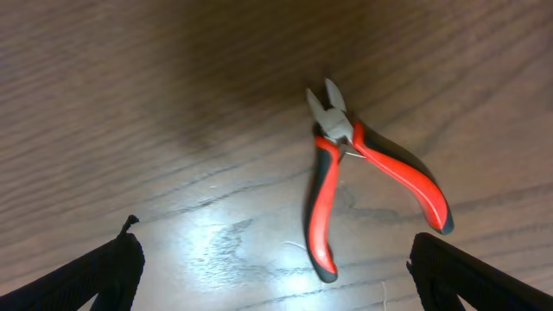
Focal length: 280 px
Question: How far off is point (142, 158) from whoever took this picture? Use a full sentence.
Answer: Relative to the camera, point (142, 158) sits at a depth of 15.0 centimetres.

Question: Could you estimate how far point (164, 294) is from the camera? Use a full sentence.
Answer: The picture puts point (164, 294) at a depth of 16.6 centimetres.

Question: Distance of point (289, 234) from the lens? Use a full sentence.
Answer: The z-distance from the camera to point (289, 234) is 16.1 centimetres.

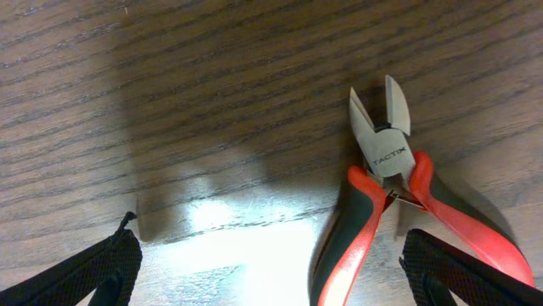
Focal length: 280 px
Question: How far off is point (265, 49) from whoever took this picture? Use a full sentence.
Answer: Relative to the camera, point (265, 49) sits at a depth of 8.1 centimetres.

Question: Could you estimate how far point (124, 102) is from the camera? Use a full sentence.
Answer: The picture puts point (124, 102) at a depth of 8.7 centimetres.

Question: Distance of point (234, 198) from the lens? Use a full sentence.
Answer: The z-distance from the camera to point (234, 198) is 9.8 centimetres.

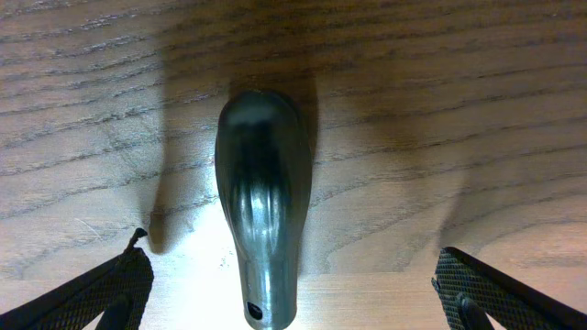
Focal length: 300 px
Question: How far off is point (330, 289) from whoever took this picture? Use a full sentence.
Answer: Relative to the camera, point (330, 289) sits at a depth of 11.1 centimetres.

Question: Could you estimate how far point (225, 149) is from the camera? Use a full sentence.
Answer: The picture puts point (225, 149) at a depth of 6.8 centimetres.

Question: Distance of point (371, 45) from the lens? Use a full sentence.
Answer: The z-distance from the camera to point (371, 45) is 7.1 centimetres.

